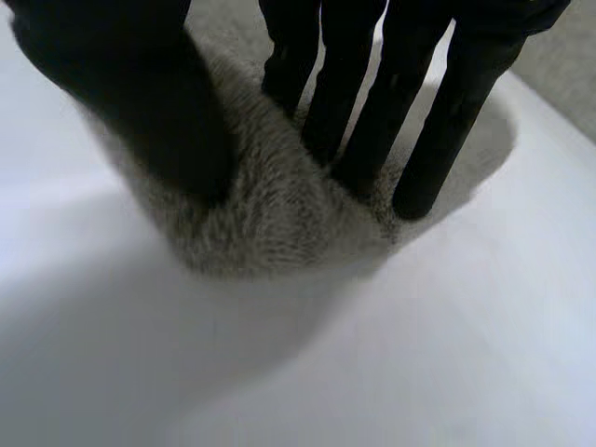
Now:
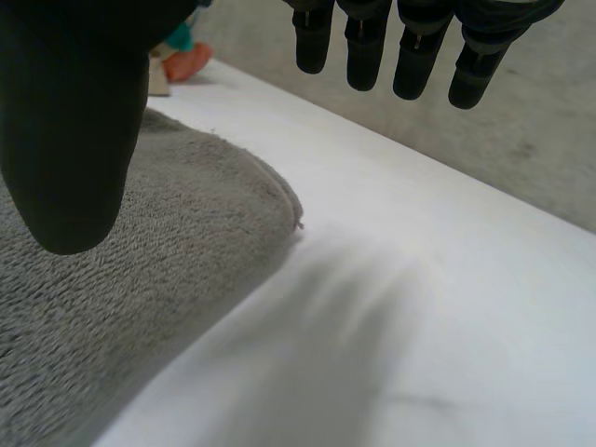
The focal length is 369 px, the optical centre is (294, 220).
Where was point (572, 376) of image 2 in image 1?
[561, 247]
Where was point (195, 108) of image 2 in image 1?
out of view
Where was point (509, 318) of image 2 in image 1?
[523, 191]
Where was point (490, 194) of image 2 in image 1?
[550, 114]
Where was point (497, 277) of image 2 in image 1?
[526, 164]
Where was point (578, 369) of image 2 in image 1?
[569, 246]
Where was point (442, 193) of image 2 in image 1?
[501, 91]
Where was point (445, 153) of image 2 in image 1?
[520, 62]
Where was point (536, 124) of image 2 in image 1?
out of view
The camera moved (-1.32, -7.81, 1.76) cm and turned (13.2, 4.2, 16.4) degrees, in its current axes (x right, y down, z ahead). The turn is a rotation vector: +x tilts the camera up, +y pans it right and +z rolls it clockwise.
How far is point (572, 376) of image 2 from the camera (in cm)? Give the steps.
Match in image 1: (561, 247)
Lens distortion: small
Corrected for the turn = (561, 247) rotated by (-13.2, -4.2, -16.4) degrees = (535, 258)
Parallax in y = 258 - 376 = -118 px
Pixels from centre = 258 - 220 = 38 px
Depth = (focal length * move down - pixels from centre * move ahead) / parallax = (369 * (-7.81) - 38 * 1.76) / (-118) = (-2881.89 - 66.88) / (-118) = -2948.77 / (-118) = 25.0 cm
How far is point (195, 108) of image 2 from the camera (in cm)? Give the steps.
Match in image 1: out of view, so can't triangulate
Depth by eye: about 49.5 cm
